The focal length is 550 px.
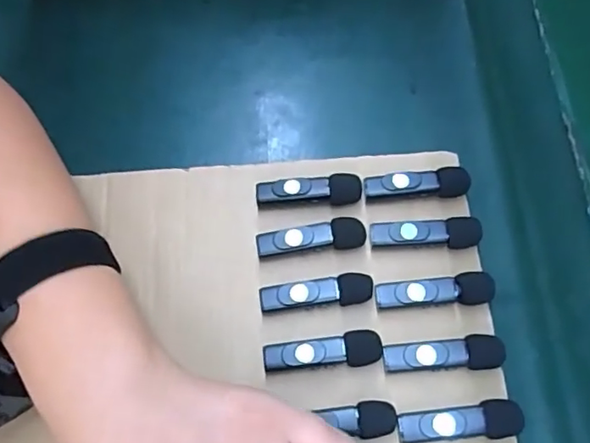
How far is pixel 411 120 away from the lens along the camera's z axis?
0.370 m

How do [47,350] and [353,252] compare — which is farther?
[353,252]

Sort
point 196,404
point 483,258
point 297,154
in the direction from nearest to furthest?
1. point 196,404
2. point 483,258
3. point 297,154

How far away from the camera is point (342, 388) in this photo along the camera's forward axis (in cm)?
31.2

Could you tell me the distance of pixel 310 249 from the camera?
33.1 cm

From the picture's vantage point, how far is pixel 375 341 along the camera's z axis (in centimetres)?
30.7

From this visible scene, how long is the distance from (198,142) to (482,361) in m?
0.222

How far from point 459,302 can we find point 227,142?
180 mm

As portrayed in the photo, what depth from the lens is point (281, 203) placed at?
1.134 ft

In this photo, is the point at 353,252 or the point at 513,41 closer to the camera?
the point at 353,252

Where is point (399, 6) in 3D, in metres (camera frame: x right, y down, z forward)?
(0.077, -0.158, 0.407)

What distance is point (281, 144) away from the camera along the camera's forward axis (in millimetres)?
370

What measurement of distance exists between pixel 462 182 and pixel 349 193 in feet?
0.230

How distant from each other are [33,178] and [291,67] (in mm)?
199

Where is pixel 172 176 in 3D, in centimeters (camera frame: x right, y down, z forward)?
(-8.0, -2.9, 36.1)

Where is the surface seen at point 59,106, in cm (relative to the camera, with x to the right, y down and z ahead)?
(-15.5, -7.6, 36.6)

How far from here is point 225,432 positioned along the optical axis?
0.230 m

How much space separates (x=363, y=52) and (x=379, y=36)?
1.6cm

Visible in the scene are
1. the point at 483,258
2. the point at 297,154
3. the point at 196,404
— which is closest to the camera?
the point at 196,404

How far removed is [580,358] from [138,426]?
0.815 ft

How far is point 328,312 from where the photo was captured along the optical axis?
32.8 centimetres

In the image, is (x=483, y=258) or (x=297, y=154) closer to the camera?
(x=483, y=258)

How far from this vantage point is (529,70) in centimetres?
38.7
